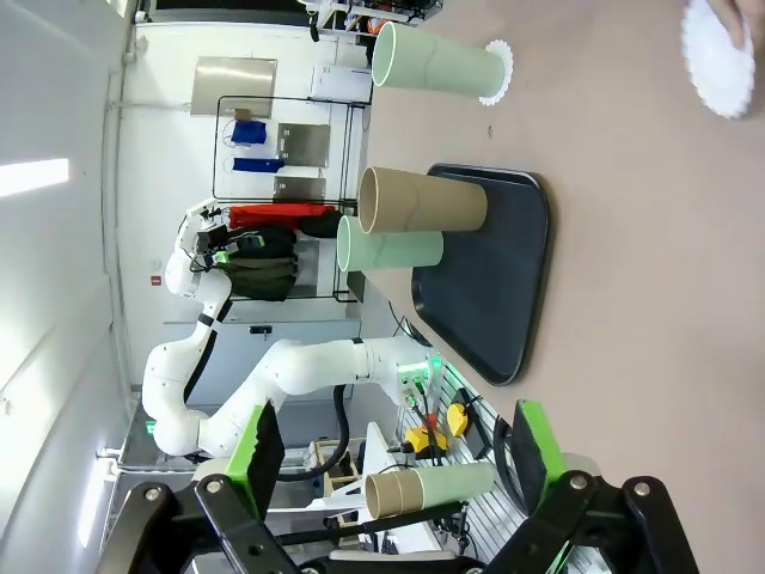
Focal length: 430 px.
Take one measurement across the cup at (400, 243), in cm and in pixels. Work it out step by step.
True size ≈ 17.0 cm
Edges: (337, 243), (442, 243)
Size in pixels = 442 - 337 = 105 px
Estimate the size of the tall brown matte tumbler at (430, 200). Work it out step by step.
True size ≈ 17.0 cm
Edges: (359, 200), (485, 200)
Size in pixels = 485 - 359 = 126 px
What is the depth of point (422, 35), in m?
0.45
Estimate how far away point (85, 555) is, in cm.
243.4
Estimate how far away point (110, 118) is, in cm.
327.2
